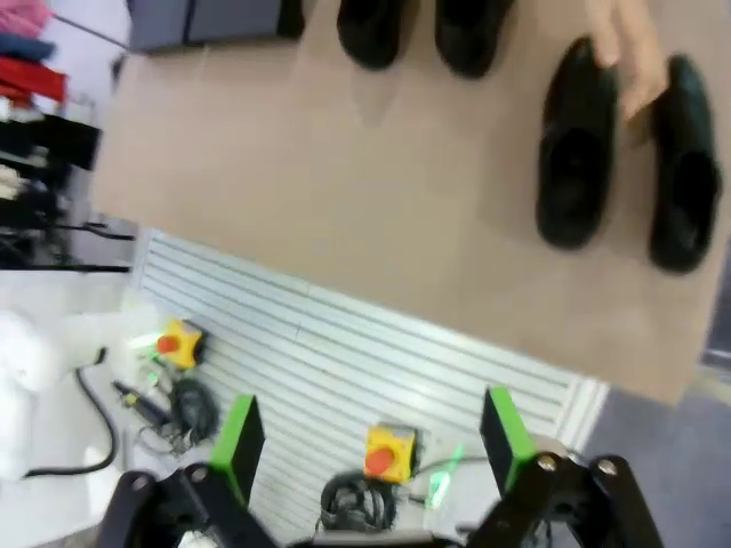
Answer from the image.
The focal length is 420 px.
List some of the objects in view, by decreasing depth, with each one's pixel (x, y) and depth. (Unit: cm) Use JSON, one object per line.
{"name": "black shoe", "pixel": [368, 30], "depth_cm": 45.2}
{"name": "black shoe", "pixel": [466, 31], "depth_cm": 39.6}
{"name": "black shoe", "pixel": [579, 107], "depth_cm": 36.6}
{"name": "black shoe", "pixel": [689, 186], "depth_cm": 34.1}

